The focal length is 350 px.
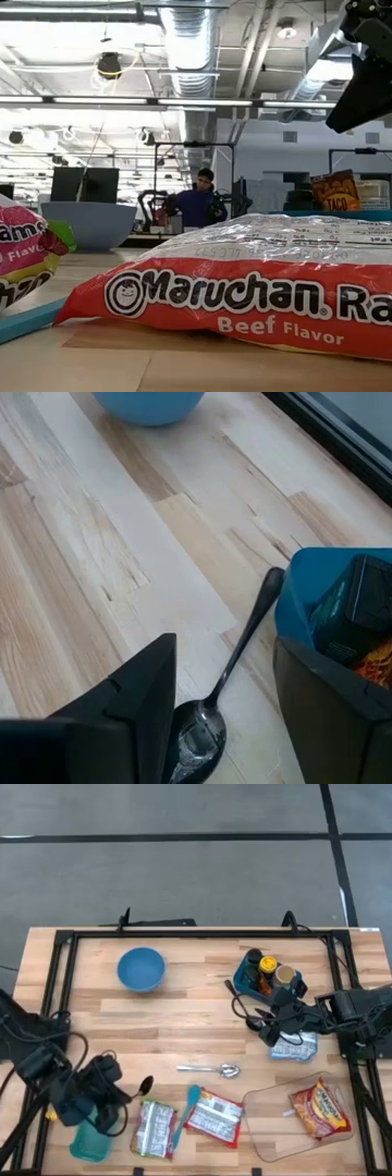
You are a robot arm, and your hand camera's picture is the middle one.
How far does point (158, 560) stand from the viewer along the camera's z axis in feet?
1.047

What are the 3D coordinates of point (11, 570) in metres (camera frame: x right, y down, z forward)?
(-0.157, -0.015, 0.299)

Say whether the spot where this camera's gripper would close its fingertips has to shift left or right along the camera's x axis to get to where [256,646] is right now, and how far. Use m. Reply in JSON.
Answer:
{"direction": "right", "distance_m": 0.039}

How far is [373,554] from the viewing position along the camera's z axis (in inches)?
10.33

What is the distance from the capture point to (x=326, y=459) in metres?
0.414

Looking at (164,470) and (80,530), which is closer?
(80,530)

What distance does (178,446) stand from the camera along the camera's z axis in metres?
0.400

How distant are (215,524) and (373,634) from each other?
0.184 metres

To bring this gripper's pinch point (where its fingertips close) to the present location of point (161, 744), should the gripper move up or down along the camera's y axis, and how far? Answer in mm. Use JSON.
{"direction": "down", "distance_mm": 18}

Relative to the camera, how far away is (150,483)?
367 millimetres

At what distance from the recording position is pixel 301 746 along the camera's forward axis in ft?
0.278

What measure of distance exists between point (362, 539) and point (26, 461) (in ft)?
1.157

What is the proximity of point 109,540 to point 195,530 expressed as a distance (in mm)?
81

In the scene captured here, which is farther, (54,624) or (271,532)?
(271,532)

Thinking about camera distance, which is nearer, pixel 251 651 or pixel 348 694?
pixel 348 694

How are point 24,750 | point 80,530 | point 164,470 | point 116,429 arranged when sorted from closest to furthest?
point 24,750, point 80,530, point 164,470, point 116,429

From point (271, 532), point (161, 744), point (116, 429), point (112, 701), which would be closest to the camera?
point (112, 701)

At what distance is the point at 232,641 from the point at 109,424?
0.958ft

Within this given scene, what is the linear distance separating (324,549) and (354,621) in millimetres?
66

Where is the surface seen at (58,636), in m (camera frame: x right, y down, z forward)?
(-0.107, 0.038, 0.274)

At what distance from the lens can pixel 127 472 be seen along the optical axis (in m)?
0.371

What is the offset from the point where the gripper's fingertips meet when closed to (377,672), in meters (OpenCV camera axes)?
(0.097, 0.031, 0.100)

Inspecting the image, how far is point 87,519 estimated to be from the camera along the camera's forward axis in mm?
335

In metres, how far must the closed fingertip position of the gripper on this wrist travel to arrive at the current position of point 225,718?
0.164

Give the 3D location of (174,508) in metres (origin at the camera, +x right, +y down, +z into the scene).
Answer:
(-0.021, -0.078, 0.353)

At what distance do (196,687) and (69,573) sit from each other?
0.145 metres

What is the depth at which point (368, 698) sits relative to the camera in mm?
66
